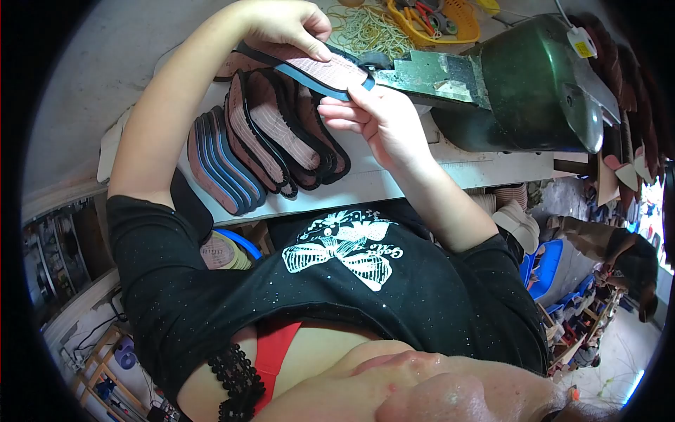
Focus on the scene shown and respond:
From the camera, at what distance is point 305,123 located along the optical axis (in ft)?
1.124

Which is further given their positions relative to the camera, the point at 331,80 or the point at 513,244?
the point at 513,244

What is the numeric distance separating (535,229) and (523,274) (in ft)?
2.449

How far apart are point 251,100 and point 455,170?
0.433m

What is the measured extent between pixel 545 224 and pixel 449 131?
158.7cm

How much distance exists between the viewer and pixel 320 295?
0.196 m

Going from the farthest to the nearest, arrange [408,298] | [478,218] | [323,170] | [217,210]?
[217,210]
[323,170]
[478,218]
[408,298]

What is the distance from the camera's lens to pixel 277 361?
15.2cm

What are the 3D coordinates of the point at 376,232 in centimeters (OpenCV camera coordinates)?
(3.5, 2.1, 29.6)

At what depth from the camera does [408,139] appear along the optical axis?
0.209 meters

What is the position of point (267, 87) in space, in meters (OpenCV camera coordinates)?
(-0.134, -0.208, 0.280)

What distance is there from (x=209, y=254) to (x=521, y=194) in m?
1.207

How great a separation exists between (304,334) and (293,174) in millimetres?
292

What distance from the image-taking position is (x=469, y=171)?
44.0 cm

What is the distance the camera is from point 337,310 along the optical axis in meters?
0.178

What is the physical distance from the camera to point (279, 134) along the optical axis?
1.027 feet

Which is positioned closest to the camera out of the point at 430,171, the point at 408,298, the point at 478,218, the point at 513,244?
the point at 408,298

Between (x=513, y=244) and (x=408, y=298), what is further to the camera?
(x=513, y=244)

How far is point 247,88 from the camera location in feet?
0.949

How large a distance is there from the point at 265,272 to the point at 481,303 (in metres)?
0.221

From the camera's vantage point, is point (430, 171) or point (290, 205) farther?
point (290, 205)

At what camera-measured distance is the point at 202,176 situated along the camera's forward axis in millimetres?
356

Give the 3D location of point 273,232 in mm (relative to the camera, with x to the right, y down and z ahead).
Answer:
(-193, 38, 515)
